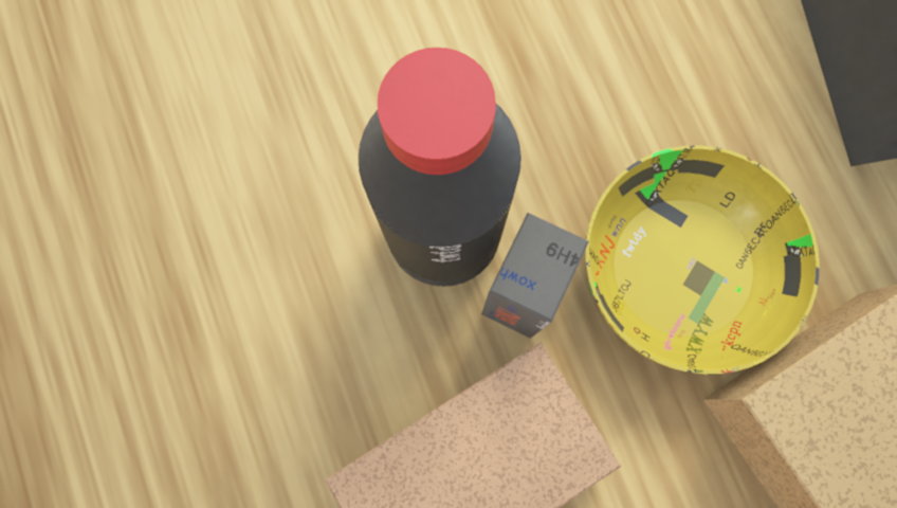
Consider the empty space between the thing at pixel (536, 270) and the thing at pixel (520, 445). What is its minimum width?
0.4 cm.
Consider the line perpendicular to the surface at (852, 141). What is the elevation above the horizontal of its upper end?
0°.
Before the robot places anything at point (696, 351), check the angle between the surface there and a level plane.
47°.
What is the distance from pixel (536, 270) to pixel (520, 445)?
6.6 cm.
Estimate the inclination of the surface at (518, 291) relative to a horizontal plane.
0°.
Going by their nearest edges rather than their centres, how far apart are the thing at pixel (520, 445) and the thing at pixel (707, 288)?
2.8 cm.
